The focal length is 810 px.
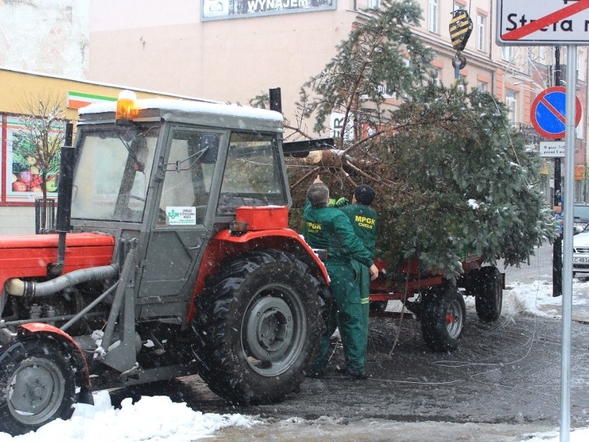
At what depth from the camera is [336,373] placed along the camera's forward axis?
24.9ft

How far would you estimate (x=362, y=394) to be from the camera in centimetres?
680

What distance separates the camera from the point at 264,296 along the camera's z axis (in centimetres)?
639

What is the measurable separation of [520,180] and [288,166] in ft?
8.09

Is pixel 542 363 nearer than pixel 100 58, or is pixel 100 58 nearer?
pixel 542 363

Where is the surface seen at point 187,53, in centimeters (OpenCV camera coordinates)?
(-402, -627, 3048)

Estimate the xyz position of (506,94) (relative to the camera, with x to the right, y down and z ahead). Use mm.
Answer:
(10155, -6044, 38738)

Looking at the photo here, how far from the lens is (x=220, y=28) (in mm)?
29759

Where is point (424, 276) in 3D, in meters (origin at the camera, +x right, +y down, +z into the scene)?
(1.40, 0.60, 8.72)

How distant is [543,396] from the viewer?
6850 millimetres

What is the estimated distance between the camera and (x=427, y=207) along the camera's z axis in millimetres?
7885

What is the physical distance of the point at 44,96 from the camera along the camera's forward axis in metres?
18.1

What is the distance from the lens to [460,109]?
793cm

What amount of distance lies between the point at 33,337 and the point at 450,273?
14.4 feet

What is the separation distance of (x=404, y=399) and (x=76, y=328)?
8.82ft

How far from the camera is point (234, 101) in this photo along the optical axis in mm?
29126

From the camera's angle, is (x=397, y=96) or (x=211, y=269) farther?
(x=397, y=96)

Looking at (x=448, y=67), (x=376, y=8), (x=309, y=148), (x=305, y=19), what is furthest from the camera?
(x=448, y=67)

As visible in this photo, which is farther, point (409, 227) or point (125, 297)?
point (409, 227)

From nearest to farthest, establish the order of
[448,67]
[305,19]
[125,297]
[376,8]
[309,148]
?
1. [125,297]
2. [309,148]
3. [376,8]
4. [305,19]
5. [448,67]

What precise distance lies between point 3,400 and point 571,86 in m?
3.74

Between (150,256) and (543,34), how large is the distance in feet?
10.1

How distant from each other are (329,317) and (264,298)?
1447 millimetres
